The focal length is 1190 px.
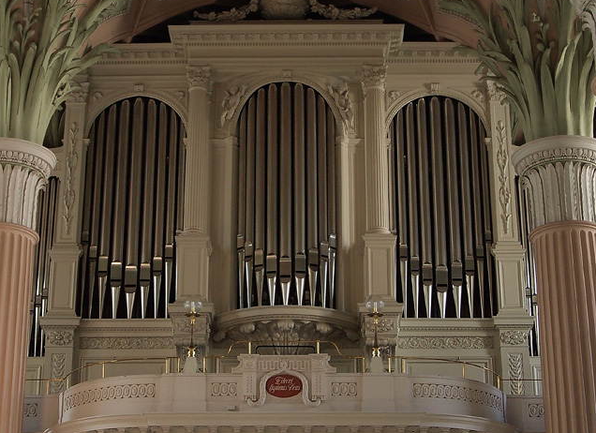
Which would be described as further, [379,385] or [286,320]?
[286,320]

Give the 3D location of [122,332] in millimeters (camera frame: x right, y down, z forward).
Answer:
(-3011, 1983, 20432)

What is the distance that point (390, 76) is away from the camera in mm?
22486

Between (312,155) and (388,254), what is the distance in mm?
2383

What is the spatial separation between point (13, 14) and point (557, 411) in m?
9.40

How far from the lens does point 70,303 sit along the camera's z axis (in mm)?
20470

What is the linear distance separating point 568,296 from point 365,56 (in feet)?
25.1

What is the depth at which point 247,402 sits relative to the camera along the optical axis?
16542mm

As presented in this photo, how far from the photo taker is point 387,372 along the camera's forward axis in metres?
17.6

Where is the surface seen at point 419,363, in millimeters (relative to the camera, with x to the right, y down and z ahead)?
(2061, 2491, 20353)

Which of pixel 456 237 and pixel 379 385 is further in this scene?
pixel 456 237

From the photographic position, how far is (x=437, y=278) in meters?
20.8

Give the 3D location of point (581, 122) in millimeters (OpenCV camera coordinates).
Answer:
(4025, -1338, 16984)

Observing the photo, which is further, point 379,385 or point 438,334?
point 438,334

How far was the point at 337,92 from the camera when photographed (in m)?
22.1

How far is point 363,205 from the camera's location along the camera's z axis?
21366 mm

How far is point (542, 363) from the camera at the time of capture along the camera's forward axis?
1641cm

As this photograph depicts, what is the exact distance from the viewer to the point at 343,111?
22.0 metres

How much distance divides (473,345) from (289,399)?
4907mm

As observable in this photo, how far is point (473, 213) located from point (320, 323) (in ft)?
11.8

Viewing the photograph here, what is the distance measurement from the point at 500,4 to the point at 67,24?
21.3ft
